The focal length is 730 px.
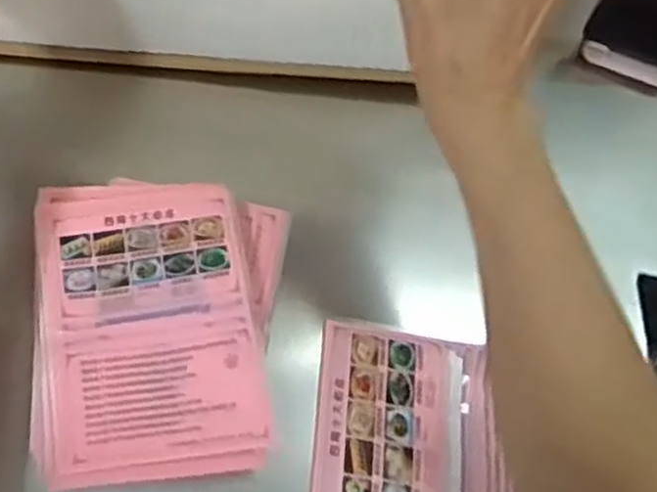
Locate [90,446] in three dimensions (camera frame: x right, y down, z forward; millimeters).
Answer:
(-135, 115, 406)

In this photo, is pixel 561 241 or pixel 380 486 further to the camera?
pixel 380 486

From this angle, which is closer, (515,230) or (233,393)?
(515,230)

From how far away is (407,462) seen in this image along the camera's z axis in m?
0.446

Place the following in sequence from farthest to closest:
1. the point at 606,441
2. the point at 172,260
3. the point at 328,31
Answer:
the point at 328,31 > the point at 172,260 > the point at 606,441

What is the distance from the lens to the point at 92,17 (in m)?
0.495

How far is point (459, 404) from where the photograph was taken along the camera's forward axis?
1.535ft

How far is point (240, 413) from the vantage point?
17.06 inches

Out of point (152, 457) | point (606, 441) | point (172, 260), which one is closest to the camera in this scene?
point (606, 441)

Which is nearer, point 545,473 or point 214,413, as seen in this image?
point 545,473

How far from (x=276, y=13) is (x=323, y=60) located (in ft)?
0.154

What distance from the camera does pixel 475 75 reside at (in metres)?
0.352

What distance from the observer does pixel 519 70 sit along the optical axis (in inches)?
14.35

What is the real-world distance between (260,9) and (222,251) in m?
0.176

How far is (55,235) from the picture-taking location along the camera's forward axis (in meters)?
0.445

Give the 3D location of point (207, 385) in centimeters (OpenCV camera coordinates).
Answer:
(-7.3, 8.3, 43.8)

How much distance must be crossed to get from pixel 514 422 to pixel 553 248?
0.082 m

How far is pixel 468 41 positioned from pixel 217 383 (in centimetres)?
23.5

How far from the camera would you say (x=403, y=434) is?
0.452 metres

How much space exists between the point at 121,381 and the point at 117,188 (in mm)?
128

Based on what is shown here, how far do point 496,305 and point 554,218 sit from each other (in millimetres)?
50

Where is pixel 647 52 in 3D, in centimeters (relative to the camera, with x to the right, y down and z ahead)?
(21.7, -13.7, 56.8)

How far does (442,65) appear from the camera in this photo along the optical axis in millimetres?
356
